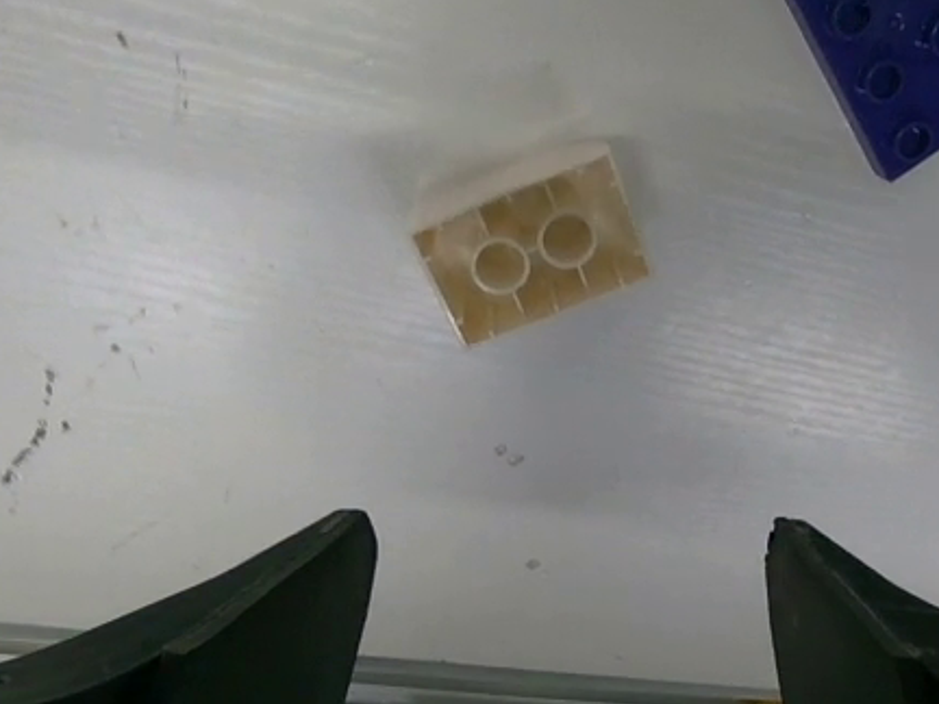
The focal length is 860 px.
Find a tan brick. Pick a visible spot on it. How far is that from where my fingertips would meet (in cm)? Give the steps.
Where the fingertips would meet: pixel (558, 534), depth ≈ 14.9 cm
Tan brick: pixel (533, 242), depth ≈ 18.7 cm
Forward = object depth − fingertip depth = 18.7 − 14.9 = 3.8 cm
Right of the fingertips ≈ -0.7 cm
Down from the fingertips ≈ -5.9 cm
Distance = √(forward² + right² + down²) = √(3.8² + (-0.7)² + (-5.9)²) = 7.1 cm
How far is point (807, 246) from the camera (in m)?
0.216
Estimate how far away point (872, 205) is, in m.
0.212
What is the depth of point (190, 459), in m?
0.229
